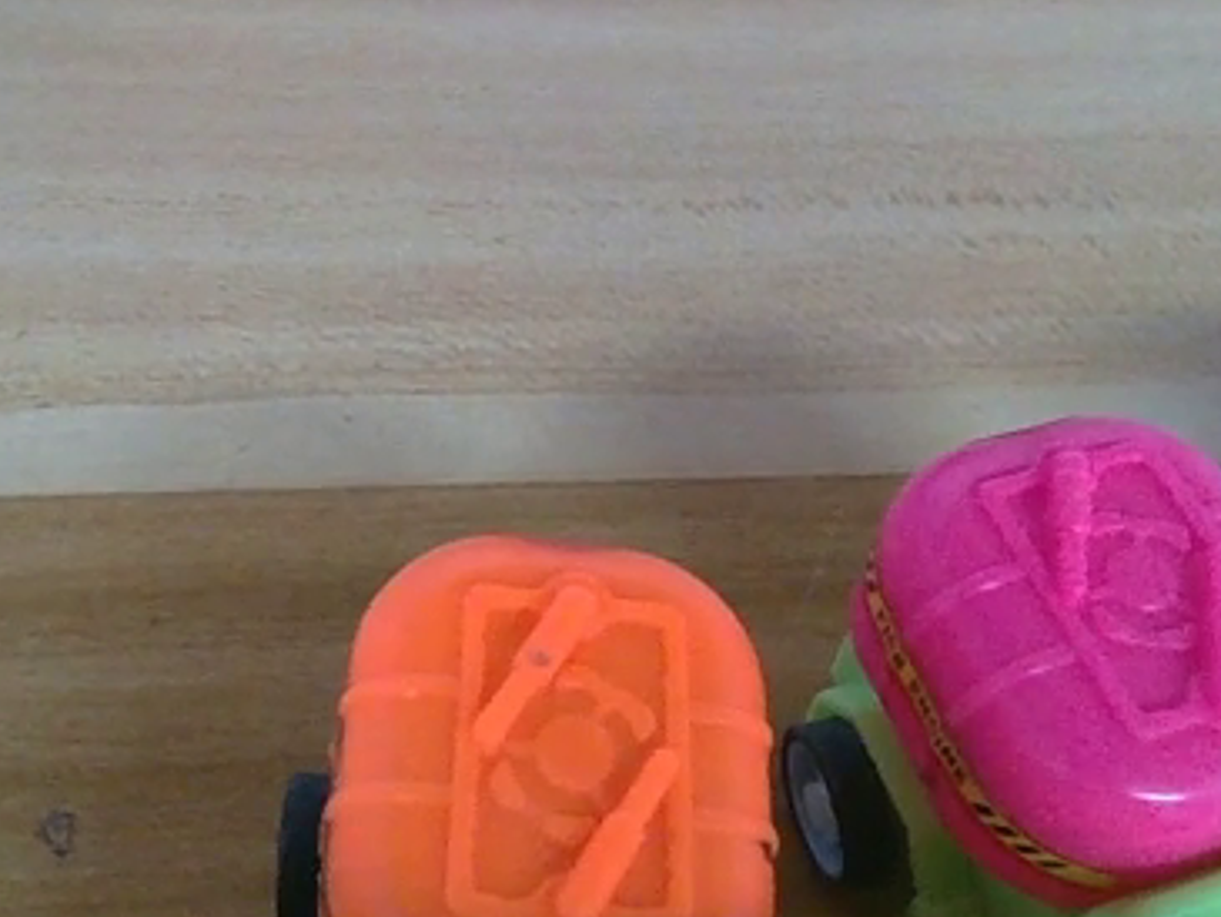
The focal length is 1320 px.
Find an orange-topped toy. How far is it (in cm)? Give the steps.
Pixel: (553, 841)
Edges: (334, 789), (771, 816)
Apparent span = sqrt((771 - 334)^2 + (816 - 789)^2) = 438 px
Physical span ≈ 2.4 cm
Distance = focal length * physical span / apparent span = 1320 * 2.4 / 438 = 7.2 cm
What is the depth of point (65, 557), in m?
0.12
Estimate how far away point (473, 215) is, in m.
0.14
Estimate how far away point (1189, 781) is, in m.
0.07
